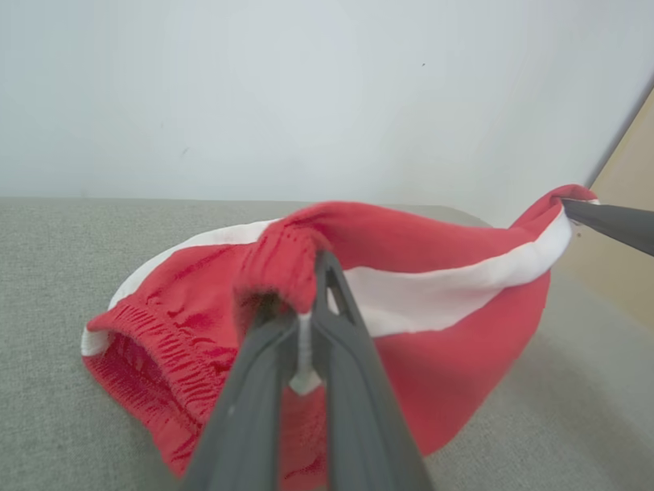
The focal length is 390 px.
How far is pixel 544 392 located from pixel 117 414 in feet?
1.077

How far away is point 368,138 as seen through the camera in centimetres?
71.4

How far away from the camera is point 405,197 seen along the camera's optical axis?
2.791 feet

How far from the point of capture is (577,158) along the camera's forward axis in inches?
45.73

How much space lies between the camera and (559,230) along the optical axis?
0.824 ft

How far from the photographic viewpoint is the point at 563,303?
51.7 centimetres

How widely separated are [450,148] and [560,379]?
1.948ft

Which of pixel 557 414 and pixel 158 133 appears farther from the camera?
pixel 158 133

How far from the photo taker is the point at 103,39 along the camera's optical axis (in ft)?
1.387

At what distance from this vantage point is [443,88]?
0.755 m

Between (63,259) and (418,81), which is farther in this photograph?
(418,81)

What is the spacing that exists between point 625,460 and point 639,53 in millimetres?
1177

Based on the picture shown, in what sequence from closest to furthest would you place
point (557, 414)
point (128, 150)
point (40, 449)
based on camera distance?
point (40, 449)
point (557, 414)
point (128, 150)

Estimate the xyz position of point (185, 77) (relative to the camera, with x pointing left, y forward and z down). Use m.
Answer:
(0.181, 0.492, -0.216)

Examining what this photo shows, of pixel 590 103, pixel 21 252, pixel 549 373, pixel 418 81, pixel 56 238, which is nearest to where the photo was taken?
pixel 21 252

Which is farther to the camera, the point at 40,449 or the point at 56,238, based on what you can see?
the point at 56,238

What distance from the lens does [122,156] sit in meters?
0.496

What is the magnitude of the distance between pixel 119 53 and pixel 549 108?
948 millimetres

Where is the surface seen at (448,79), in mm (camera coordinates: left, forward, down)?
(-230, 751, -313)

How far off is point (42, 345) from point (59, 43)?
0.370m

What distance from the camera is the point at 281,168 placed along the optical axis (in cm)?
64.4

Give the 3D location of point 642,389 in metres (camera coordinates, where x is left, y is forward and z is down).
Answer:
(-0.319, 0.397, 0.146)

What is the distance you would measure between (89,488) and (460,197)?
3.053 feet
